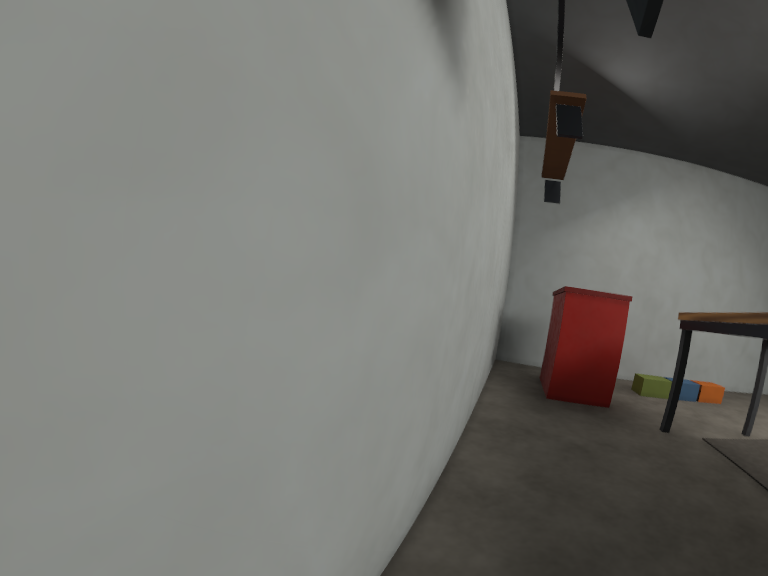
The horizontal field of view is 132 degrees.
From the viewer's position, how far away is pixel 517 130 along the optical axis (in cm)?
325.9

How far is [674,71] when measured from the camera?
1741 millimetres

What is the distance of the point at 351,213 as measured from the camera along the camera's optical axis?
26.9cm

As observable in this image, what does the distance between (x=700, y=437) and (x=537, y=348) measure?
8.047 feet

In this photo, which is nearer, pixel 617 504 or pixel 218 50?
pixel 218 50

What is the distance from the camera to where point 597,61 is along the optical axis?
211.4cm

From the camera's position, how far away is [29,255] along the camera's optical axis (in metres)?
0.067

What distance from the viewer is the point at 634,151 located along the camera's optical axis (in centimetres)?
334.1

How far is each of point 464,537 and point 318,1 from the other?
109.9cm

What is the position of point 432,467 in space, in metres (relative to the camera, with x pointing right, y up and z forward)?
(0.143, -0.529, 0.882)

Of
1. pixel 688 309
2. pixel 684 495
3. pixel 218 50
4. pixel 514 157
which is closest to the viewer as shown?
pixel 218 50

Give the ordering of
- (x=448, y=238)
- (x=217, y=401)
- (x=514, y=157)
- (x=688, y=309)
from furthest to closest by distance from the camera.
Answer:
(x=688, y=309)
(x=514, y=157)
(x=448, y=238)
(x=217, y=401)

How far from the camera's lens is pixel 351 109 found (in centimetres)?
24.1

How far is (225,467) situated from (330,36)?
0.981 feet

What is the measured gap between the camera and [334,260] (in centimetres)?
25.6

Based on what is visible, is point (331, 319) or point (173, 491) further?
point (331, 319)

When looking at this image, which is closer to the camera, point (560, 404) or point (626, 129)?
point (560, 404)

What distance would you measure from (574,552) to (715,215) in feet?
15.777

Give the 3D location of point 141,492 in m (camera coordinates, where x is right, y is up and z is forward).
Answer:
(-0.118, -0.099, 0.111)

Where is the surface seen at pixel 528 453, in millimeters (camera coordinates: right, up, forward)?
(674, -772, 1329)

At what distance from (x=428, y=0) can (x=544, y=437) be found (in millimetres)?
1868

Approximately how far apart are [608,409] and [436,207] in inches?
98.72

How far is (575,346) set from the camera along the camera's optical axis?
2257mm
